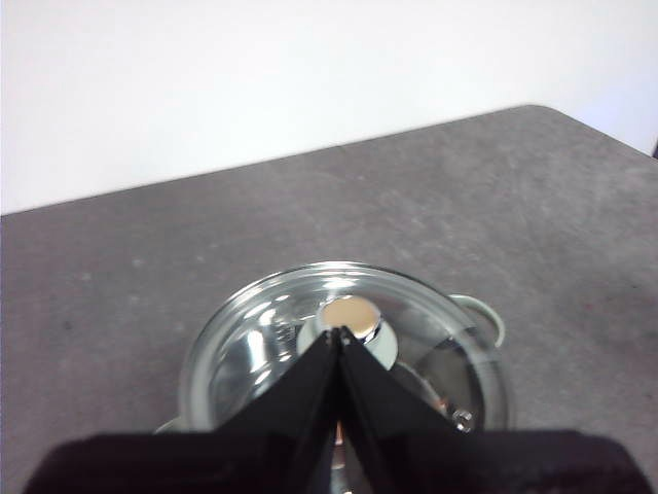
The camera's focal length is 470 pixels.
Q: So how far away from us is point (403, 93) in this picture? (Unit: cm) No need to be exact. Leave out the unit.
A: 92
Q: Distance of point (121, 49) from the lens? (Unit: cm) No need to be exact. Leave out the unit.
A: 65
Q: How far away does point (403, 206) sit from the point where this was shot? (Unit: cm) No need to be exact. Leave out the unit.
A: 77
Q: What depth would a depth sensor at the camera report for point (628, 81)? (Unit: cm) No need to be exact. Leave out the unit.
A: 124
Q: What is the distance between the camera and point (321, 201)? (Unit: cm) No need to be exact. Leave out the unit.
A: 77
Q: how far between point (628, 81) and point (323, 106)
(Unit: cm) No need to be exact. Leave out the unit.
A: 91
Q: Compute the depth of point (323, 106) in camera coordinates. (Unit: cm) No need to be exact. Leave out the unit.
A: 85
